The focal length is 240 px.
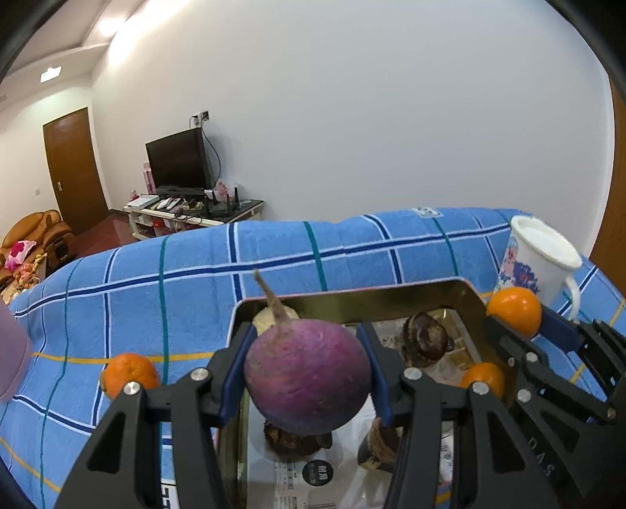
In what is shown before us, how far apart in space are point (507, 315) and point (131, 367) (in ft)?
0.843

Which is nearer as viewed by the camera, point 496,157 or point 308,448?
point 308,448

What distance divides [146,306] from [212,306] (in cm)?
7.3

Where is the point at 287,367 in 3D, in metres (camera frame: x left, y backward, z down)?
(0.006, -0.073, 0.032)

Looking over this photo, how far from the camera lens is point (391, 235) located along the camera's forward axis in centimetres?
24.0

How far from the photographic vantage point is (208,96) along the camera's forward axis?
122.9 cm

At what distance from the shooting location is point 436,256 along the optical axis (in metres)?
0.236

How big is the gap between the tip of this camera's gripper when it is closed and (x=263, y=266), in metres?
0.107

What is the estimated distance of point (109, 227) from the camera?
2686 mm

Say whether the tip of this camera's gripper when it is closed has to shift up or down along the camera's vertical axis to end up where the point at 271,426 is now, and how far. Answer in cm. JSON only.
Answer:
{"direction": "down", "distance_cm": 6.0}

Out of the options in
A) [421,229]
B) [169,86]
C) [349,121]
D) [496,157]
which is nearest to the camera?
[421,229]

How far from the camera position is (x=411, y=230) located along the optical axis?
0.245 m

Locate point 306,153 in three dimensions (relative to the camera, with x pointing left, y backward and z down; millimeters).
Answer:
(0, -1197, -623)

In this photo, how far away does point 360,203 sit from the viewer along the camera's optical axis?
121.4cm

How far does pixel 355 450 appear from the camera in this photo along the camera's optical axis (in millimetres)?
120

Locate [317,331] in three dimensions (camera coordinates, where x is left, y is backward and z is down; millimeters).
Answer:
(-4, -82, 22)

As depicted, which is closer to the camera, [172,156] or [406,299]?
[406,299]

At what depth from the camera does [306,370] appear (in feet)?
0.234

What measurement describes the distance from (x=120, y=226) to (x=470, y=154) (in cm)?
388.1

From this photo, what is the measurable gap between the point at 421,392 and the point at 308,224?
0.672ft

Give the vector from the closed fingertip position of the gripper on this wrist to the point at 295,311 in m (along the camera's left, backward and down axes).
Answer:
(0.009, -0.059, 0.000)

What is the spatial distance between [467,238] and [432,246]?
65 millimetres

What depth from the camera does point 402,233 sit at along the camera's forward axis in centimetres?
24.3

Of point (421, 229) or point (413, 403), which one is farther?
point (421, 229)

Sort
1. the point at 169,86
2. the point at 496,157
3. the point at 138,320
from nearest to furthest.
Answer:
the point at 138,320 < the point at 496,157 < the point at 169,86

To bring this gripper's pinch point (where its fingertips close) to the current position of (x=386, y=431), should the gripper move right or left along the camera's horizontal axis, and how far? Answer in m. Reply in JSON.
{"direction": "right", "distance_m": 0.041}

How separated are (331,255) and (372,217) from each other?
0.075 m
